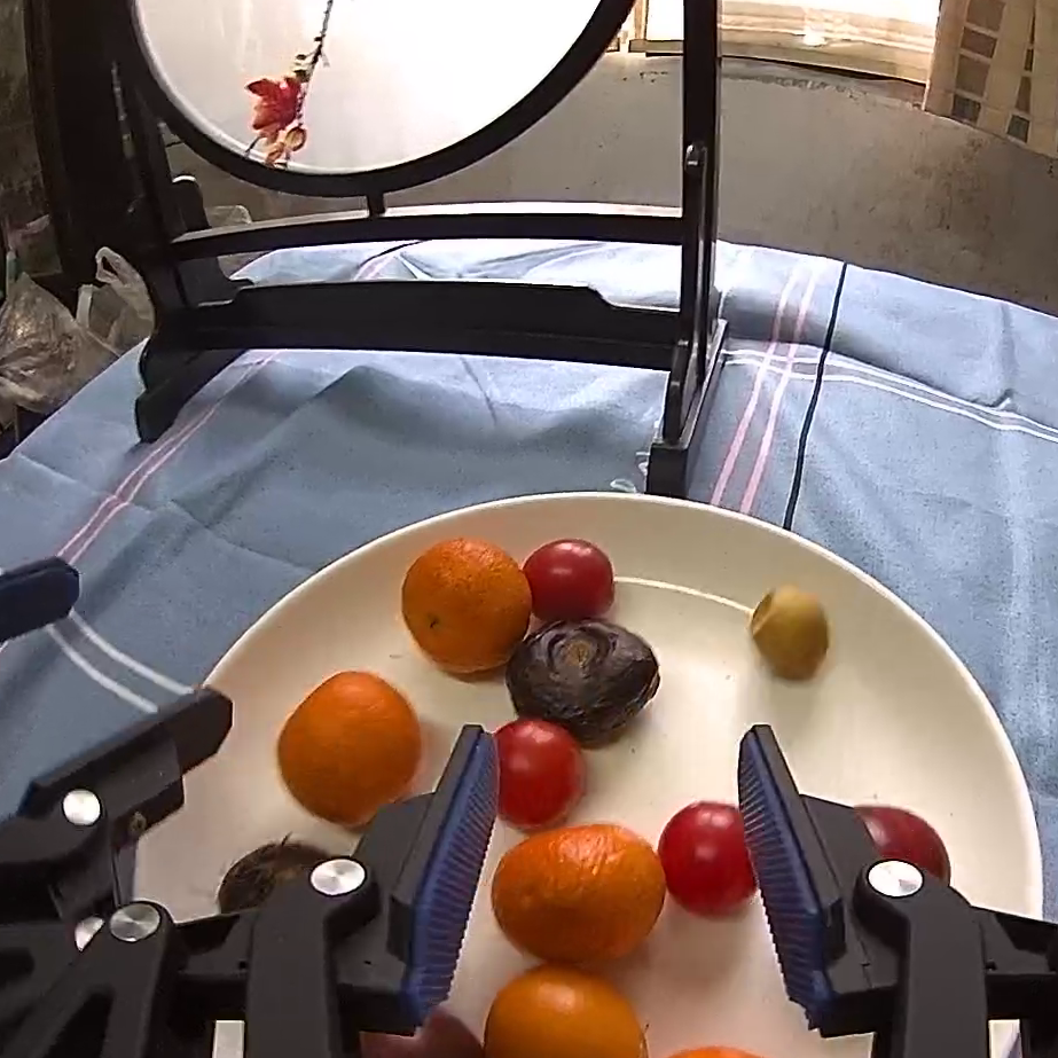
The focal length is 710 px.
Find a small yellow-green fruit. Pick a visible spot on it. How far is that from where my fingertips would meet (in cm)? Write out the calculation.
Where the fingertips would meet: at (626, 761), depth ≈ 12.9 cm
Small yellow-green fruit: at (792, 633), depth ≈ 22.0 cm
Forward = object depth - fingertip depth = 22.0 - 12.9 = 9.1 cm
Right of the fingertips ≈ 5.4 cm
Down from the fingertips ≈ -1.5 cm
Straight-line distance = √(forward² + right² + down²) = √(9.1² + 5.4² + (-1.5)²) = 10.7 cm
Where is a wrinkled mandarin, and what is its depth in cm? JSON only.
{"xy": [578, 892], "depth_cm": 14.9}
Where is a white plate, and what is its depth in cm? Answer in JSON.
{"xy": [935, 703], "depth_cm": 20.1}
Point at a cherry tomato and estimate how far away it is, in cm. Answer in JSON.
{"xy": [704, 857], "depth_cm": 16.8}
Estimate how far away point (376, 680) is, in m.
0.194
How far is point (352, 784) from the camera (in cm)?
17.7
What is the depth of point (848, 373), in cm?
38.8
